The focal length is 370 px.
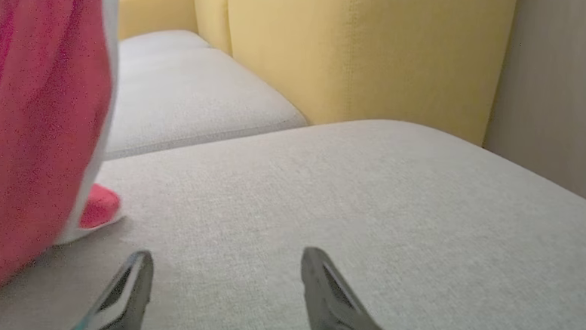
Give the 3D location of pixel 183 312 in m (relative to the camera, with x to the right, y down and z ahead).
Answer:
(-0.066, 0.090, 0.211)

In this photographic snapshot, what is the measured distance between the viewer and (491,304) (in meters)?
0.233

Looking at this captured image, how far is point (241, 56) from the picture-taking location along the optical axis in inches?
56.13

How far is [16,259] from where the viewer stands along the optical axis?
8.10 inches

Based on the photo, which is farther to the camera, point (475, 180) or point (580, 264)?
point (475, 180)

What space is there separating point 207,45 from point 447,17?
1275mm

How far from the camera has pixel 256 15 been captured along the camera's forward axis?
114.3 centimetres

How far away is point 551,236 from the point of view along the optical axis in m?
0.297

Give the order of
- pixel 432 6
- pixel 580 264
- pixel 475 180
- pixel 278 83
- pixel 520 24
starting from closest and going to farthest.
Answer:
pixel 580 264
pixel 475 180
pixel 432 6
pixel 520 24
pixel 278 83

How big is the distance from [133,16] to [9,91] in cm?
277.3

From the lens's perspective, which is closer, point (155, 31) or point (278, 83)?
point (278, 83)

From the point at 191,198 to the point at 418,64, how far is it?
1.603 ft

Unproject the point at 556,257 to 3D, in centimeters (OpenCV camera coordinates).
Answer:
(17.7, 6.3, 27.6)

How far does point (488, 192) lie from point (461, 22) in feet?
1.344

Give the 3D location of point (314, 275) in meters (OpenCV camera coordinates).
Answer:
(0.006, 0.028, 0.095)

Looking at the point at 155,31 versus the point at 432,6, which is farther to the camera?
the point at 155,31

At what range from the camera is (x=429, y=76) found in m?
0.695

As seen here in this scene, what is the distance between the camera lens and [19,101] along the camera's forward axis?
18.0 centimetres

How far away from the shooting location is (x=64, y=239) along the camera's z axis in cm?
24.2

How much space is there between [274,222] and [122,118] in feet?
1.711

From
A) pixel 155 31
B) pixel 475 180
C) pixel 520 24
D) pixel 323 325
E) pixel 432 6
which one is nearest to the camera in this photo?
pixel 323 325

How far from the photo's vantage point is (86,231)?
267mm

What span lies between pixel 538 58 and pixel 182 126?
0.588 metres
